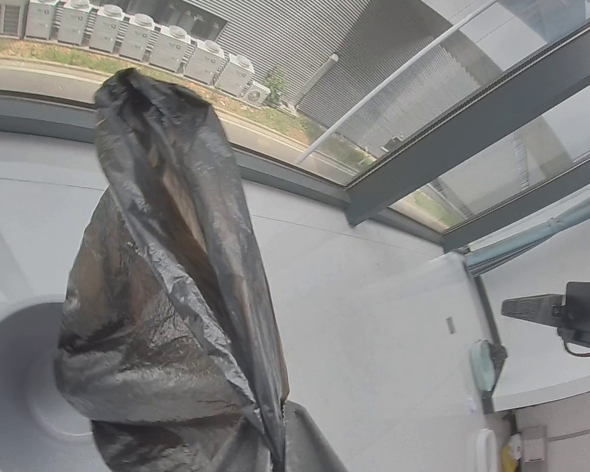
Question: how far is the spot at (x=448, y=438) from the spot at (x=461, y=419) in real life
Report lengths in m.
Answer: ~0.272 m

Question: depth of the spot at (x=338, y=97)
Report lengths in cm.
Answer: ~78.4 cm

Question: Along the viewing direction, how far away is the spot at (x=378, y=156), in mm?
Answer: ~1080 mm

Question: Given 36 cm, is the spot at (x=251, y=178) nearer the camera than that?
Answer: no

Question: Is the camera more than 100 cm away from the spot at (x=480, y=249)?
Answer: yes

